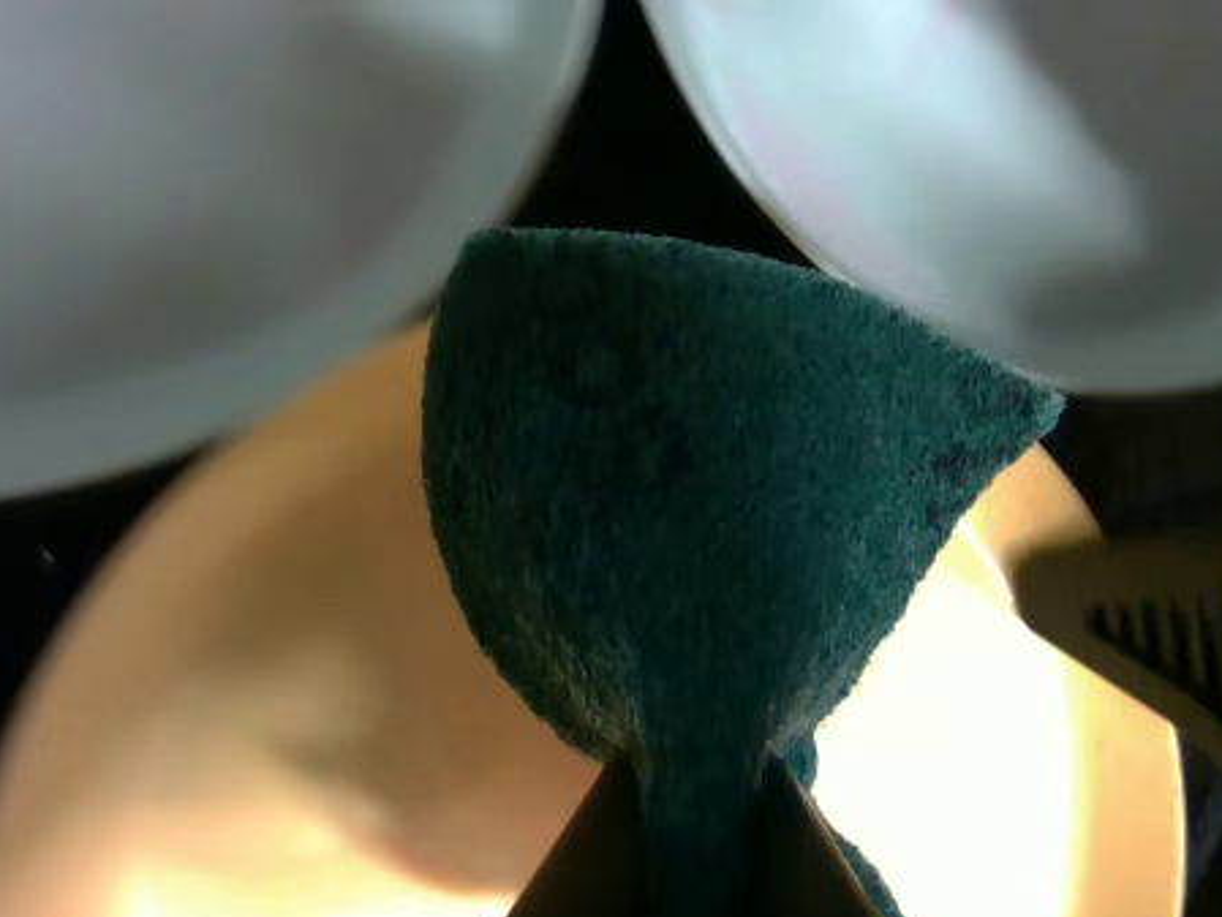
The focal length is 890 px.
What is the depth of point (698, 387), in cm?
8.5
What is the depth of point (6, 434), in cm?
11.2
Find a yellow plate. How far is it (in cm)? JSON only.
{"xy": [229, 763], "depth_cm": 12.4}
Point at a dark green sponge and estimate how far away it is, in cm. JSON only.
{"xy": [689, 463], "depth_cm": 8.4}
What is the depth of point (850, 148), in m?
0.158
